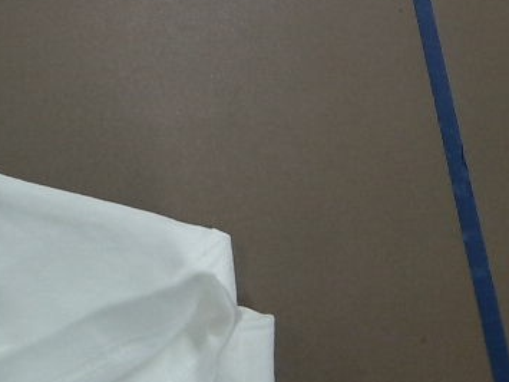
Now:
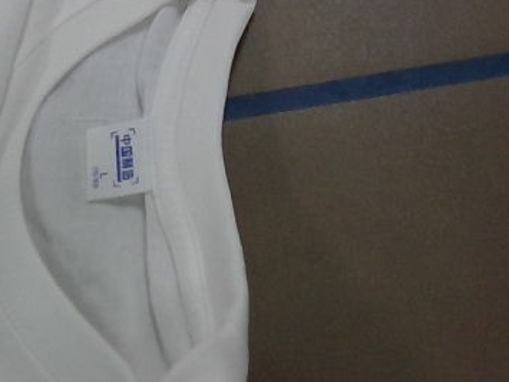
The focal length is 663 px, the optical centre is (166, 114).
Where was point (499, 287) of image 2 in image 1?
out of view
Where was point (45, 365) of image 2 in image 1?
out of view
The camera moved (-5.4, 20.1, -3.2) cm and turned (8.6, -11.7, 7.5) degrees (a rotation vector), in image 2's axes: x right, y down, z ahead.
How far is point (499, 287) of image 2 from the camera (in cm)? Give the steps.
Same point in image 1: out of view, so can't triangulate
Depth by eye ≈ 21.6 cm
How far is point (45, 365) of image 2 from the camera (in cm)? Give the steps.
Same point in image 1: out of view, so can't triangulate
Depth by eye ≈ 22.5 cm
